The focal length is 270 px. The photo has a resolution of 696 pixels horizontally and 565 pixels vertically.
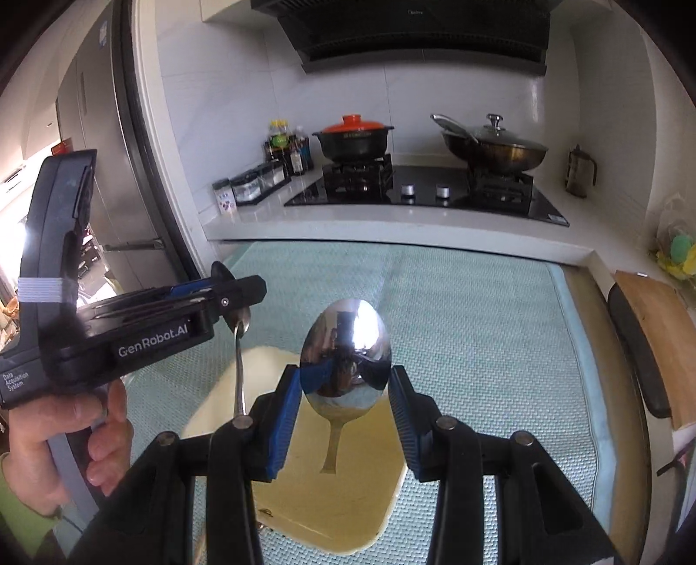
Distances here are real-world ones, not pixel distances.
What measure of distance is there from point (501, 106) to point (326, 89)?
68.5cm

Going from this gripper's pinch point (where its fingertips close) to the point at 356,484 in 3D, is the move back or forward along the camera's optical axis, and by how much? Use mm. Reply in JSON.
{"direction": "forward", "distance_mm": 99}

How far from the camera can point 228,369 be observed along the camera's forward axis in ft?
0.70

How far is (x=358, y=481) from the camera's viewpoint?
0.755 ft

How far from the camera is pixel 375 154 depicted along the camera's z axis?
2.331ft

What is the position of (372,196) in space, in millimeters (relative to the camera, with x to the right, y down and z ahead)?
(74, -272, 659)

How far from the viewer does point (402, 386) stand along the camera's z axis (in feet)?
0.33

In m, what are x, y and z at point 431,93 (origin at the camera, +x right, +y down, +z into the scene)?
(0.326, -0.772, 0.730)

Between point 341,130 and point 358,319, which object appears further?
point 341,130

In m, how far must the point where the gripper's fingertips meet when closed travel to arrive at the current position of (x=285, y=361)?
0.11

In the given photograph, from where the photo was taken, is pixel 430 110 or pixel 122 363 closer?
pixel 122 363

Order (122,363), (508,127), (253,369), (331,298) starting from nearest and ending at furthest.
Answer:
(122,363)
(253,369)
(331,298)
(508,127)

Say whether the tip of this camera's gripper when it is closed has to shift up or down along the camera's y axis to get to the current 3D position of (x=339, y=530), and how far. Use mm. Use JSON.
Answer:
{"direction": "down", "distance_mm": 189}

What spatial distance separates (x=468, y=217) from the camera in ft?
1.71

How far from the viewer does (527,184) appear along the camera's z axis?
0.56m

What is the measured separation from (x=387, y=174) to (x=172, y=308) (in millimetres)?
827

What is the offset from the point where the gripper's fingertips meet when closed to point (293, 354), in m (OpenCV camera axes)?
(-0.044, 0.009, 0.092)

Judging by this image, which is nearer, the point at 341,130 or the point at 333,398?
the point at 333,398

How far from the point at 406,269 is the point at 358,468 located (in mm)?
363

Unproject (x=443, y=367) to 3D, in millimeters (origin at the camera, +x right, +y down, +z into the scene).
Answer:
(131, 88, 327)

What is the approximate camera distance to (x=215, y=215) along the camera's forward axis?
75.5 cm

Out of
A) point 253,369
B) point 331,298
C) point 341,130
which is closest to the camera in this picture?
point 253,369

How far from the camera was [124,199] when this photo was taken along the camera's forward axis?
681mm

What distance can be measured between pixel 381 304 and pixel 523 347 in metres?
0.24

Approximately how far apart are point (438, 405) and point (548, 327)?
0.784 feet

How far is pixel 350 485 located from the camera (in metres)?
0.23

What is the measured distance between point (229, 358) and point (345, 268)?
27.6cm
